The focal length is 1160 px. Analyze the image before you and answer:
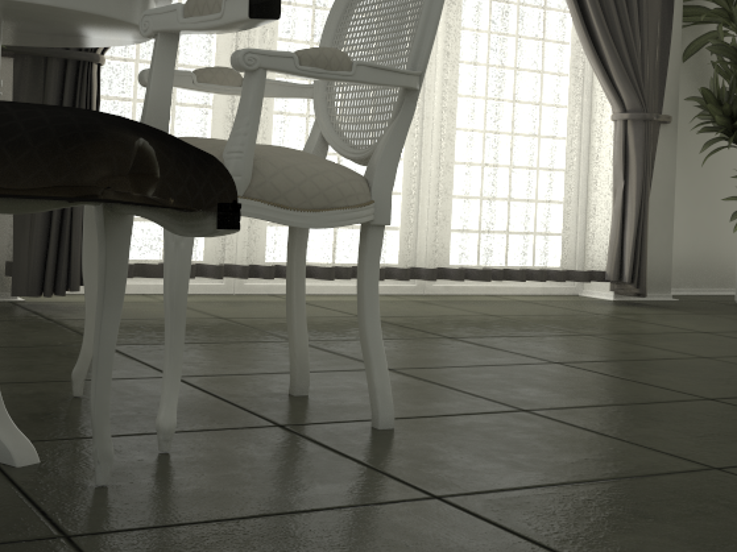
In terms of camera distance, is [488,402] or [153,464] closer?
[153,464]

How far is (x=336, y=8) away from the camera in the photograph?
8.99 ft

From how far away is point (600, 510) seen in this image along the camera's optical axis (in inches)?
73.2

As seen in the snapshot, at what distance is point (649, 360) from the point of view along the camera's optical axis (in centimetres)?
369

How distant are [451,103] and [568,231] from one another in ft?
2.90

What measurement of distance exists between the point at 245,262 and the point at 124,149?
311 cm

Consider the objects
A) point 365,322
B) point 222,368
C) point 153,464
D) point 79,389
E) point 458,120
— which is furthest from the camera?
point 458,120

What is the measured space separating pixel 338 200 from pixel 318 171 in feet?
0.22

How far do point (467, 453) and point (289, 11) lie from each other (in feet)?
10.1

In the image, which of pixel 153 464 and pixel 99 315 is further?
pixel 153 464

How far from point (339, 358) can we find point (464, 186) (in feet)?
7.12

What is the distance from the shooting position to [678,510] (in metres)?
1.88

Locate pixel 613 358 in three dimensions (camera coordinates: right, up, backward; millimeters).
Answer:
(769, -258, -3682)

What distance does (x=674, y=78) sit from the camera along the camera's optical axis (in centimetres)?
611

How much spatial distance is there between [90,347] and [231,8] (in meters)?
1.25

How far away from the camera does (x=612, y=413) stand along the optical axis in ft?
8.94

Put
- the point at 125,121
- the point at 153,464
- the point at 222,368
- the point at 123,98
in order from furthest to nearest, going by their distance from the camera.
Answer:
the point at 123,98, the point at 222,368, the point at 153,464, the point at 125,121

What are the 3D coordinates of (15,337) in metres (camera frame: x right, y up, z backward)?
(-1.04, -0.18, -3.50)

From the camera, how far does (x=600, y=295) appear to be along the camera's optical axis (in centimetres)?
609

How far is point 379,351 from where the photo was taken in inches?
94.8

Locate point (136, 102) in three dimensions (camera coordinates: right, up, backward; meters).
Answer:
(-0.93, 0.69, -4.62)

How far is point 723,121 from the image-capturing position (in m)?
6.08

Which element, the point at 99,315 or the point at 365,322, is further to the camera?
the point at 365,322
